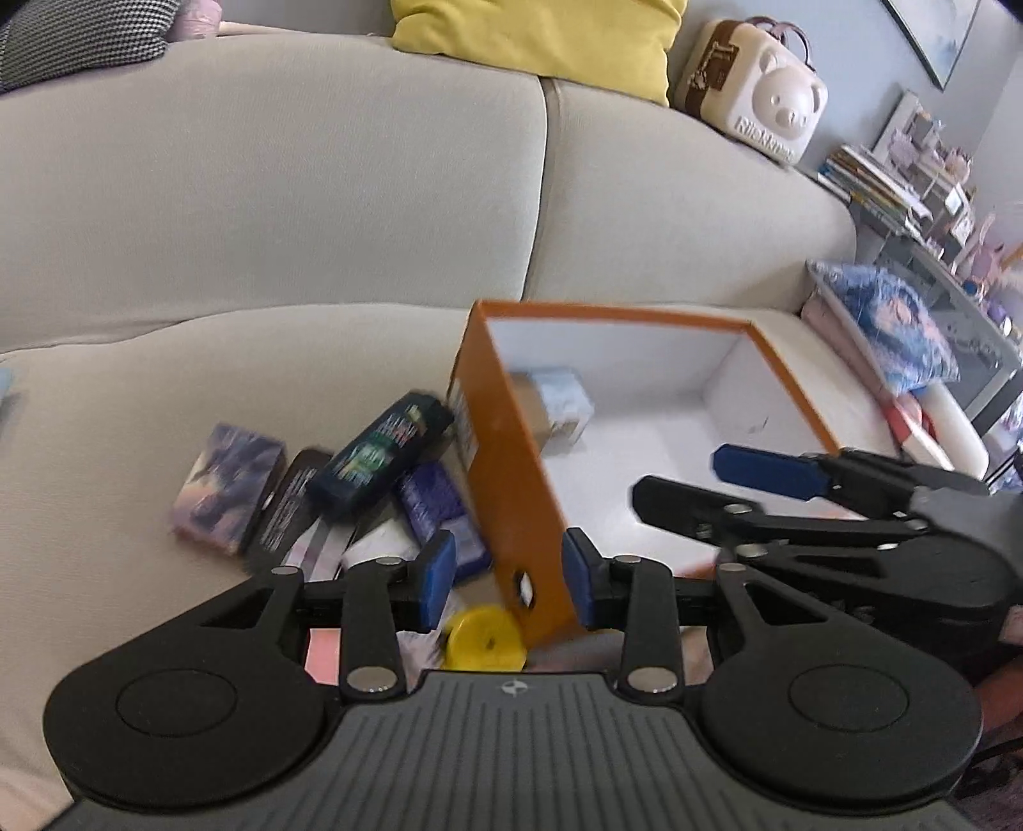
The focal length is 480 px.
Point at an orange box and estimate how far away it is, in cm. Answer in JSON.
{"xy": [506, 461], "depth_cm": 27.6}
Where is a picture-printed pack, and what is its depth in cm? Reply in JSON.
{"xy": [227, 486], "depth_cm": 25.8}
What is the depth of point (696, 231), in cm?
56.6
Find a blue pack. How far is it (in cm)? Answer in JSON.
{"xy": [435, 512], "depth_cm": 30.6}
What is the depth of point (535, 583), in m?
0.251
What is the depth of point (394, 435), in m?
0.302
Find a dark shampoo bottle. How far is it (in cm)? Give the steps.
Position in the image: (378, 464)
Endpoints: (359, 434), (398, 478)
Apparent size = √((398 - 359)² + (478 - 434)²) = 59 px
Actual size ≈ 3.7 cm
Distance = focal length · actual size / apparent size = 480 · 3.7 / 59 = 30.1 cm
